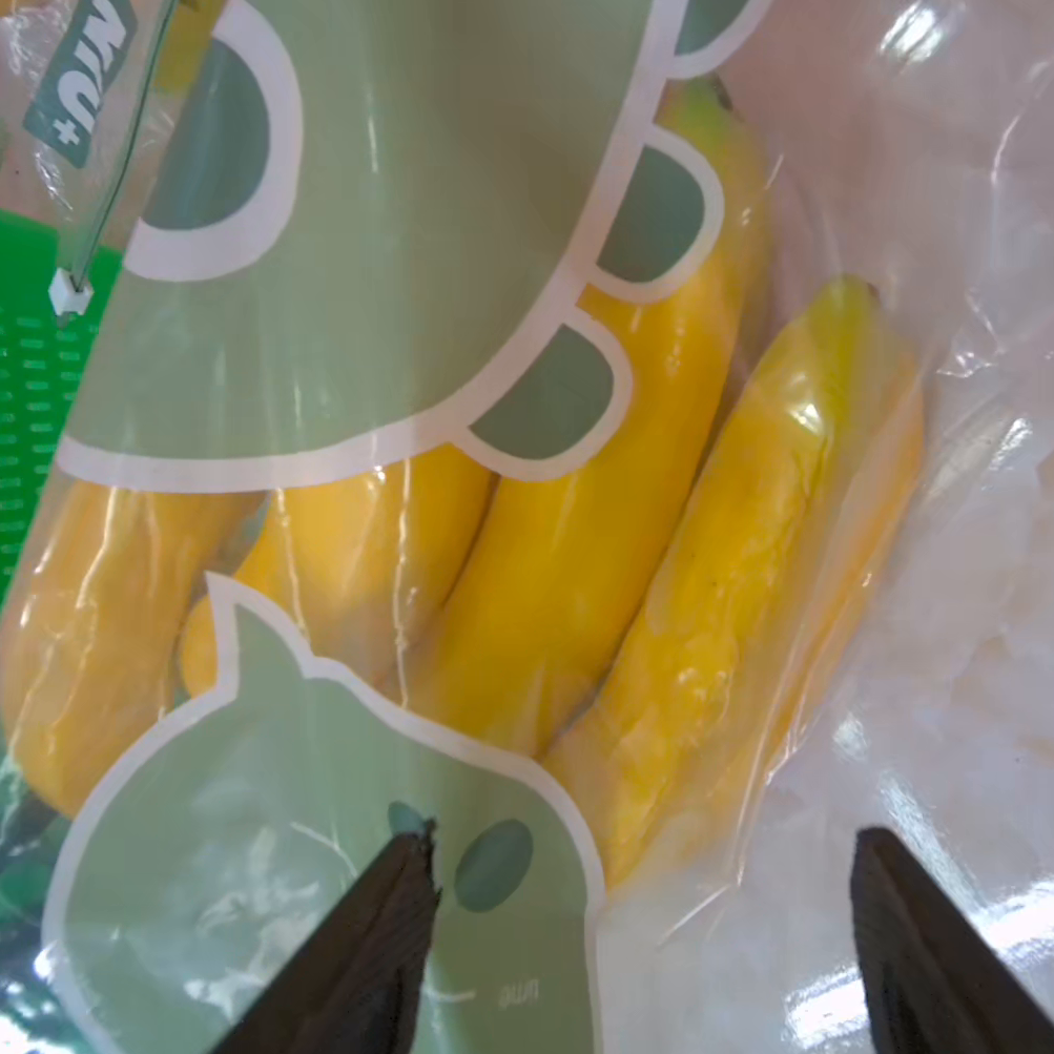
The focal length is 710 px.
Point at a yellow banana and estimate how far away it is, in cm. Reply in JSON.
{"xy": [358, 553], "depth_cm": 11.8}
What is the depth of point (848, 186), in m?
0.175
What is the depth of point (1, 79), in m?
0.245
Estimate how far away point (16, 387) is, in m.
0.254
